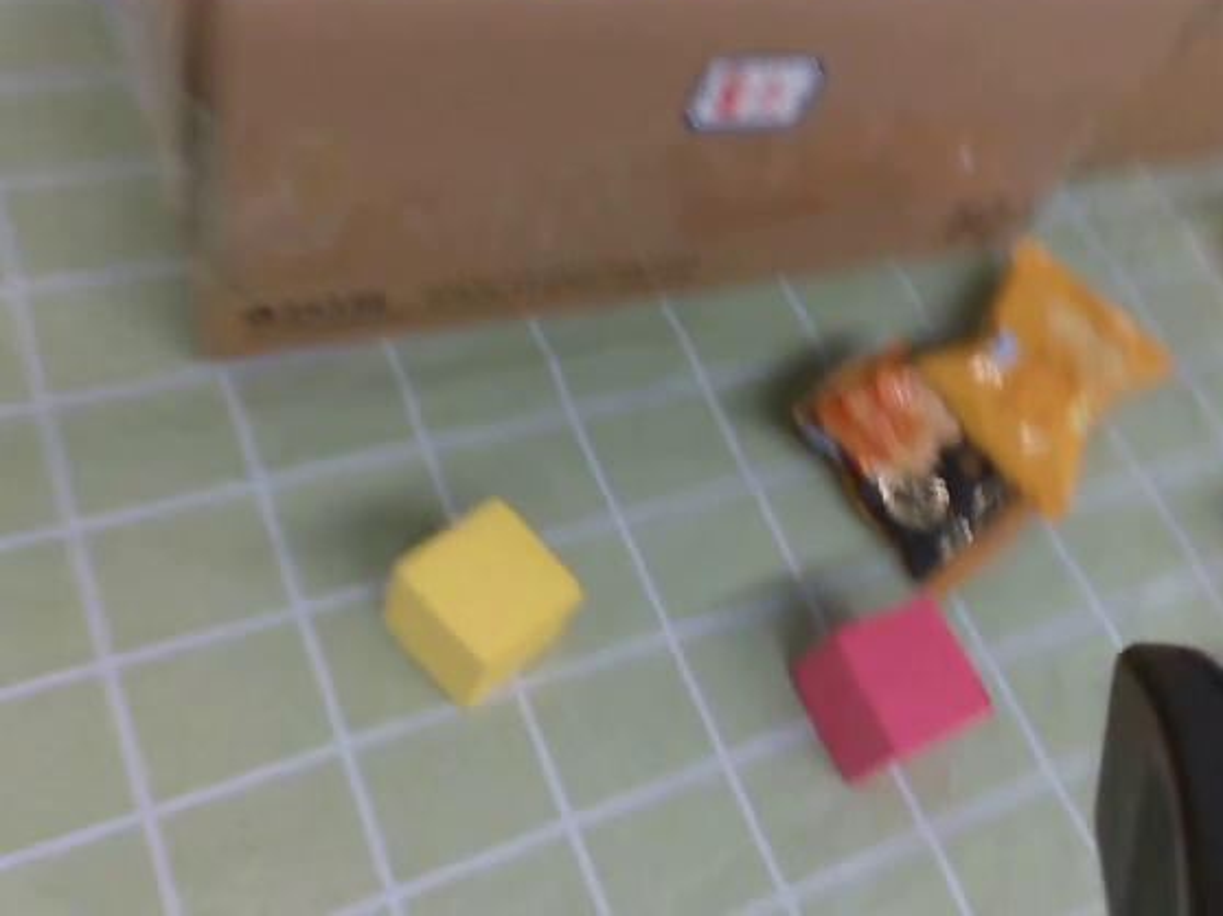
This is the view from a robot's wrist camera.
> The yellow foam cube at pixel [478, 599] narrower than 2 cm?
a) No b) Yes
a)
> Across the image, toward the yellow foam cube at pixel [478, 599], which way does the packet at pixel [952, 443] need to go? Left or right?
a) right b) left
b)
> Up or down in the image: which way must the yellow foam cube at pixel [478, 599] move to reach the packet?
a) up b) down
a)
